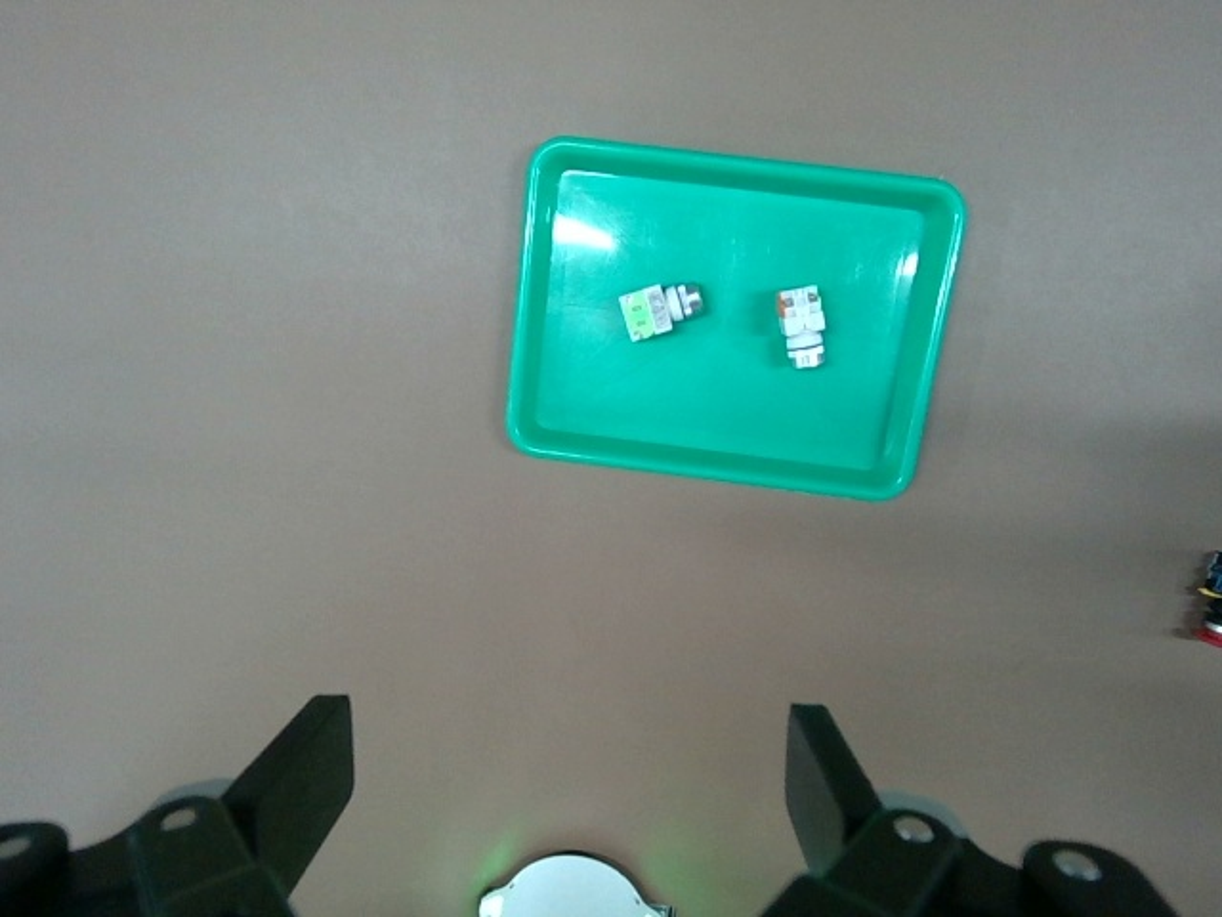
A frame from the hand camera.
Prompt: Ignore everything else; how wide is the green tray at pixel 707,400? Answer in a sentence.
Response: The physical width of the green tray at pixel 707,400 comes out to 33.7 cm.

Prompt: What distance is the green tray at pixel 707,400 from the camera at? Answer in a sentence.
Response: Relative to the camera, the green tray at pixel 707,400 sits at a depth of 62.5 cm.

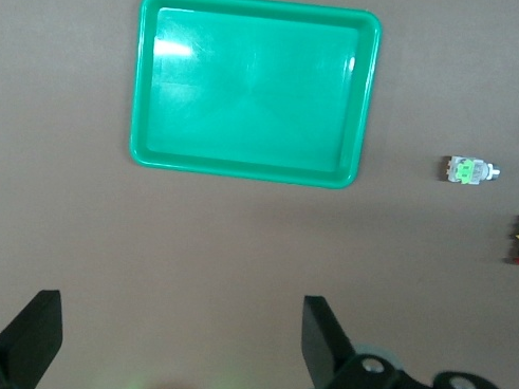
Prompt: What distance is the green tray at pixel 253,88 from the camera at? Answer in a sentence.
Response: Relative to the camera, the green tray at pixel 253,88 sits at a depth of 60.8 cm.

